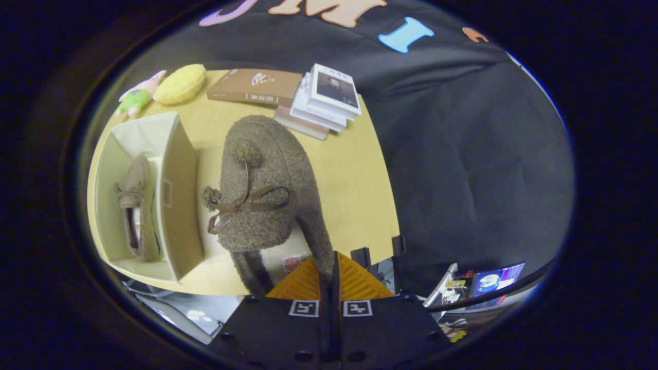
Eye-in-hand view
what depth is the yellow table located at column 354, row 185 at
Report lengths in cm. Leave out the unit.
49.7
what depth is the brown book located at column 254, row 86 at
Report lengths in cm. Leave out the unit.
34.5
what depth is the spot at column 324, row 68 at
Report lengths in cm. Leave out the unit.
45.7
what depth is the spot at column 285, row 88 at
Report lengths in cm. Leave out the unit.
37.9
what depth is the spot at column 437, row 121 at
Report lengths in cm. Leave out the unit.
73.8
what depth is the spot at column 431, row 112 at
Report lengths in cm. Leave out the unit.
74.9
